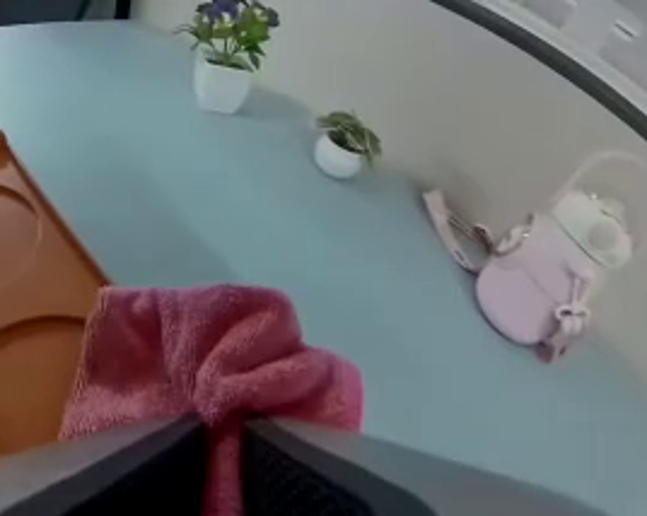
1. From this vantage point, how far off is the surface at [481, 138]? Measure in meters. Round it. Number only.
0.48
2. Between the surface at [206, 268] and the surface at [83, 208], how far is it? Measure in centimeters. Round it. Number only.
12
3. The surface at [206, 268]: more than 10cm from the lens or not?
yes
